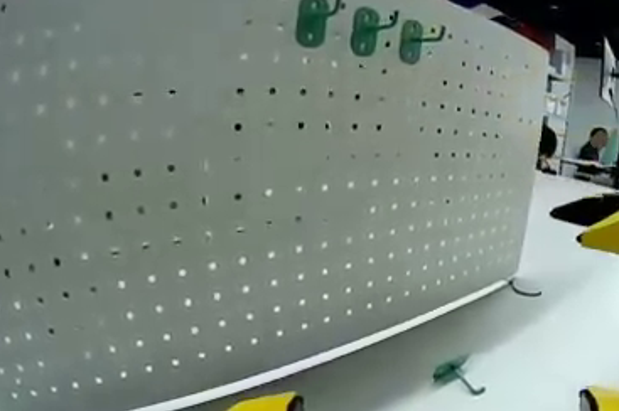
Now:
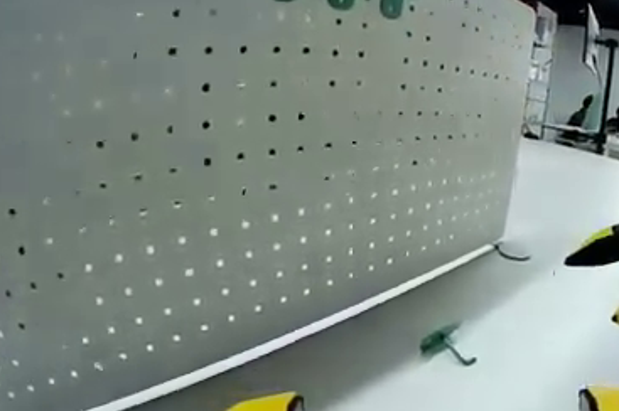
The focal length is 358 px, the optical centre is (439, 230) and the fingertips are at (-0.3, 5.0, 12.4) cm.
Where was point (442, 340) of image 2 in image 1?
[453, 371]
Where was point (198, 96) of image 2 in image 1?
[230, 134]
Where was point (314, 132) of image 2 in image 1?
[337, 170]
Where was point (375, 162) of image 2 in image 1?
[393, 200]
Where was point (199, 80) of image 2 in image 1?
[231, 119]
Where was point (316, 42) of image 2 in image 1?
[339, 87]
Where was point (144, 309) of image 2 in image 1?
[172, 326]
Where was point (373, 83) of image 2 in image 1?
[393, 125]
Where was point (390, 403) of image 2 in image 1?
out of view
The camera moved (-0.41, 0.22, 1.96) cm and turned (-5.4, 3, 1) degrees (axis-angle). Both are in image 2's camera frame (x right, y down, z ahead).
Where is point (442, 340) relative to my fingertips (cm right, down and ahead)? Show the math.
In image 1: (453, 371)
Lens distortion: small
Corrected for the turn = (453, 371) rotated by (5.4, -3, -1) degrees = (436, 333)
Disparity in y = 333 - 340 = -7 px, too small to triangulate
Depth by eye: about 33.2 cm
Right of the camera: about 0.4 cm
Down from the camera: about 10.6 cm
From the fingertips = (right, down, depth) - fingertips = (0.4, 10.6, 33.2) - (-0.3, 5.0, 12.4) = (0.7, 5.6, 20.8) cm
Is that point where the fingertips would close? no
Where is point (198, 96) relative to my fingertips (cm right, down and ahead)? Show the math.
In image 1: (230, 134)
Lens distortion: too large to triangulate
Depth by eye: about 18.2 cm
Right of the camera: about -15.7 cm
Down from the camera: about -8.7 cm
From the fingertips = (right, down, depth) - fingertips = (-15.7, -8.7, 18.2) - (-0.3, 5.0, 12.4) = (-15.4, -13.7, 5.8) cm
Is that point where the fingertips would close? no
